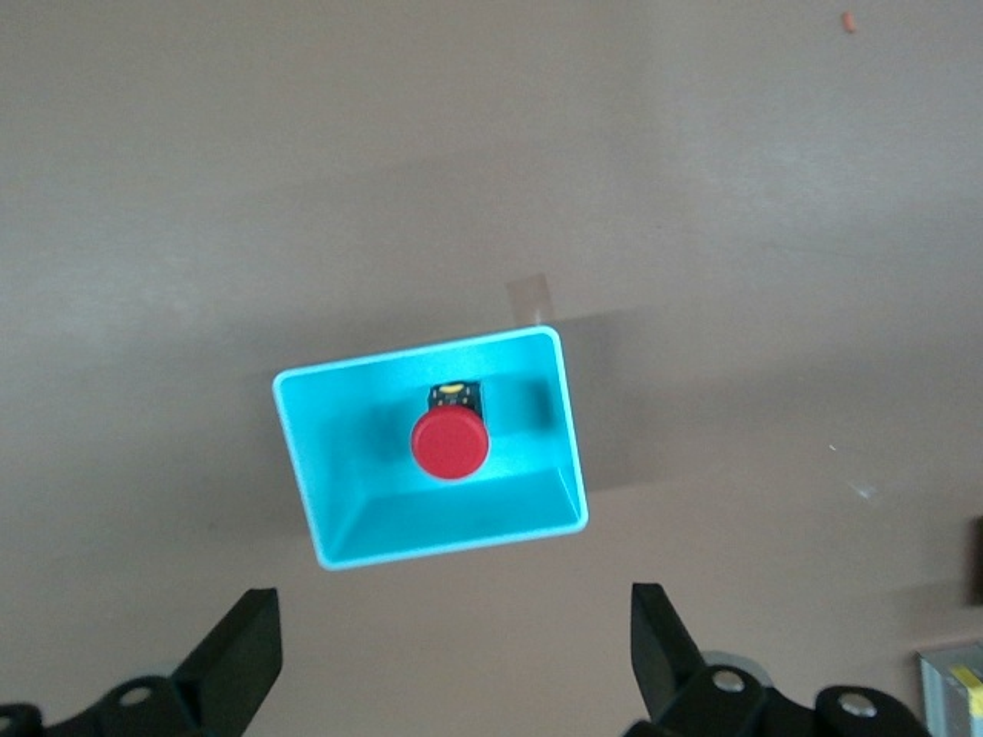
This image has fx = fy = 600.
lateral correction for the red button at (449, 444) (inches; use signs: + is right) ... -0.5
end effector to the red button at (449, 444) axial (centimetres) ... 12.9
